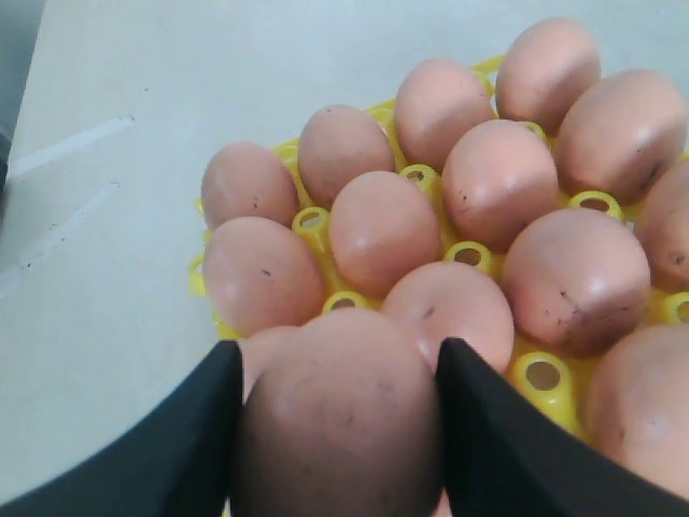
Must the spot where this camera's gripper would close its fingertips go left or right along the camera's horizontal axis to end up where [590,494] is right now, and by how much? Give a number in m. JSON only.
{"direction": "right", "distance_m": 0.030}

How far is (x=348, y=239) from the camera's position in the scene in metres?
0.187

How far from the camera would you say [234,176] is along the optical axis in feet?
0.722

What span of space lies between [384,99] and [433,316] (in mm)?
223

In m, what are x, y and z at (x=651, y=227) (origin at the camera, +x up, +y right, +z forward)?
(0.003, 0.101, 0.175)

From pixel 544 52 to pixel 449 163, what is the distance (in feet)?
0.222

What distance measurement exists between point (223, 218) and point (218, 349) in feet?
0.386

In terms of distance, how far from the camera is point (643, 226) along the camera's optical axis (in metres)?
0.180

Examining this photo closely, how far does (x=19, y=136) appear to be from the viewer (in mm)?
441

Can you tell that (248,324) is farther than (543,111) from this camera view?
No

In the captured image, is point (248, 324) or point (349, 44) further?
point (349, 44)

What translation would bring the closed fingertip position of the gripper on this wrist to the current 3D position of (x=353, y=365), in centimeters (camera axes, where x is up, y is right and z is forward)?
(0.9, 0.3, -2.5)

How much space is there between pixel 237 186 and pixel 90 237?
16.1 centimetres

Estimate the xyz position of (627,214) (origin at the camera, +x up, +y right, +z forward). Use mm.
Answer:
(8, 106, 199)

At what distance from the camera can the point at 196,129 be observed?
38.0cm

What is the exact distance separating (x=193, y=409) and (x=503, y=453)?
0.048 metres

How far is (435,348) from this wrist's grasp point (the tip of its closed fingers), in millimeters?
40

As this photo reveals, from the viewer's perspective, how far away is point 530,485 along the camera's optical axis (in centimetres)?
6.7

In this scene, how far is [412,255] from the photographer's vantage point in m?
0.186

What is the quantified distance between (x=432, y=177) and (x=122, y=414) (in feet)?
0.574

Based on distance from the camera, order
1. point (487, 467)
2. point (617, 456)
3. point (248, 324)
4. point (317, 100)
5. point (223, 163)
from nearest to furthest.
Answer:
point (487, 467), point (617, 456), point (248, 324), point (223, 163), point (317, 100)

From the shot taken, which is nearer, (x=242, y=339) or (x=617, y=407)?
(x=617, y=407)

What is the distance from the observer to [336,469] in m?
0.086

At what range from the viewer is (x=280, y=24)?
1.478ft

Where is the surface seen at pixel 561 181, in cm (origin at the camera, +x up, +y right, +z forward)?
(2.2, 8.7, 21.1)

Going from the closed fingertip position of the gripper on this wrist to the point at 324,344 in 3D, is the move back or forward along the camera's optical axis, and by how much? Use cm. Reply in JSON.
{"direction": "back", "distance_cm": 2.1}

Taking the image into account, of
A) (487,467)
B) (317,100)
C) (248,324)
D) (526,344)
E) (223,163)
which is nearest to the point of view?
(487,467)
